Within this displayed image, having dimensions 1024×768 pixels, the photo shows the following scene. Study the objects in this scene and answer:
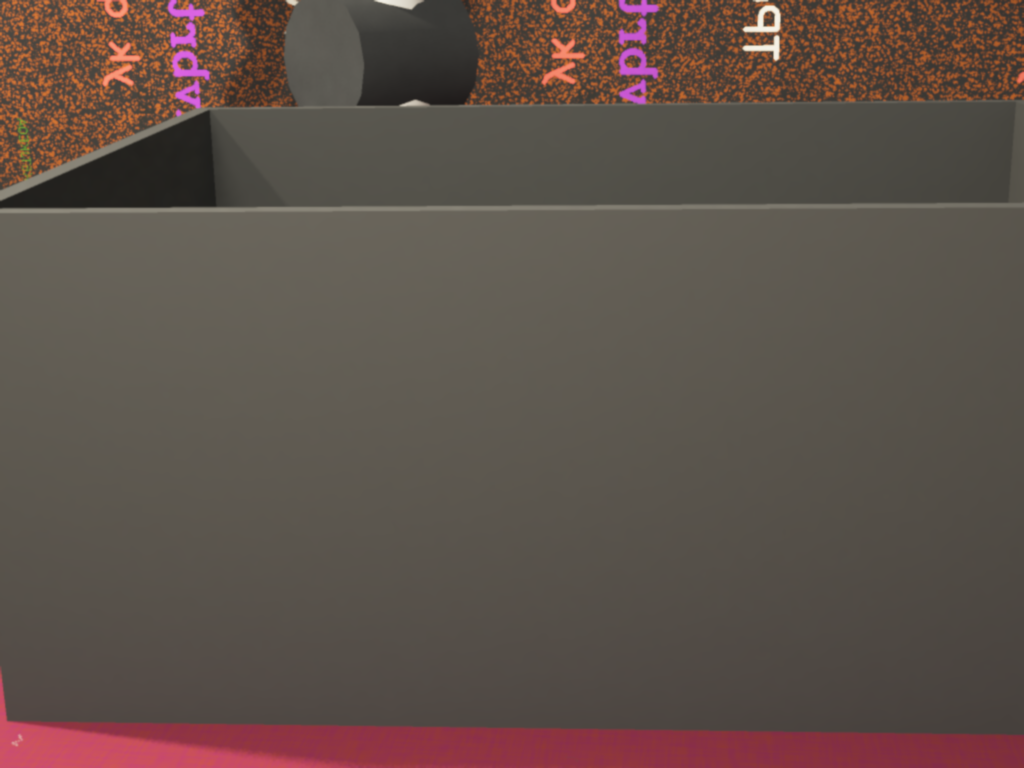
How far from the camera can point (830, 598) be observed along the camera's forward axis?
0.48m

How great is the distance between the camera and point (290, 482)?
1.558 ft

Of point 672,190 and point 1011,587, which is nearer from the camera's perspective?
point 1011,587

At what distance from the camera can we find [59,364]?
1.536 ft

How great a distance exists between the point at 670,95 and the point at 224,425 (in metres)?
0.74

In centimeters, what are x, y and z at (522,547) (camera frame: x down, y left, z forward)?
(5.1, -0.3, 47.7)

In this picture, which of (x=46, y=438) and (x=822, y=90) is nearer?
(x=46, y=438)

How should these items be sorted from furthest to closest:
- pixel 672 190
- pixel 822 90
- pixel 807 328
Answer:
1. pixel 822 90
2. pixel 672 190
3. pixel 807 328

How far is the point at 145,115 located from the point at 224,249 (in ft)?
2.60

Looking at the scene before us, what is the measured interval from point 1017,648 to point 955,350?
0.10 m

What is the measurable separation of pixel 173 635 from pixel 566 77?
0.74 m

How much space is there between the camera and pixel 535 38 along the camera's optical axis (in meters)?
1.15

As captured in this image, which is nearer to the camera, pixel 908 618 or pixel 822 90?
pixel 908 618

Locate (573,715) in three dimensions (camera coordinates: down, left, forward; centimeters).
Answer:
(10.7, -2.0, 49.2)

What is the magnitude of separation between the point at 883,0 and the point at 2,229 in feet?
2.65

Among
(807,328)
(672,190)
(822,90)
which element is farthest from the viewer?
(822,90)

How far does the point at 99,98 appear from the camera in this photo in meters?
1.20

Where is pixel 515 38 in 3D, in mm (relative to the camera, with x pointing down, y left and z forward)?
(-261, -3, 1147)

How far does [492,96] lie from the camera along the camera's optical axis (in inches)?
45.73

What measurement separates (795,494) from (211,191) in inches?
15.00

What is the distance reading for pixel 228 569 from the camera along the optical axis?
0.48 metres

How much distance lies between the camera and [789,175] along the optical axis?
73.0 cm

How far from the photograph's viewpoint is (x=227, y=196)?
2.453 ft
